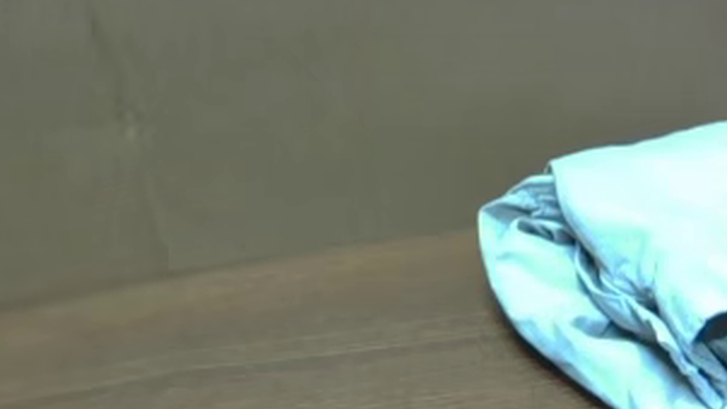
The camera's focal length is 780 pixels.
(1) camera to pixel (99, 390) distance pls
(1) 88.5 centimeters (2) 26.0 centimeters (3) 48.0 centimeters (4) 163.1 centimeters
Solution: 3
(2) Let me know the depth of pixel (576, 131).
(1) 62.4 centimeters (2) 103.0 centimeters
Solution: 1
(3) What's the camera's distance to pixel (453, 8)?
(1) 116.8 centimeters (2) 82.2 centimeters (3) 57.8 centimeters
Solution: 3
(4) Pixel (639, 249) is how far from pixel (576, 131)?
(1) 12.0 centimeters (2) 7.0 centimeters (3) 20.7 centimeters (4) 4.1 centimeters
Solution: 3
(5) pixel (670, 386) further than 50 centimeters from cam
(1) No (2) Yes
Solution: 1
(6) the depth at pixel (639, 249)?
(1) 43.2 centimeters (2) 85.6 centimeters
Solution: 1
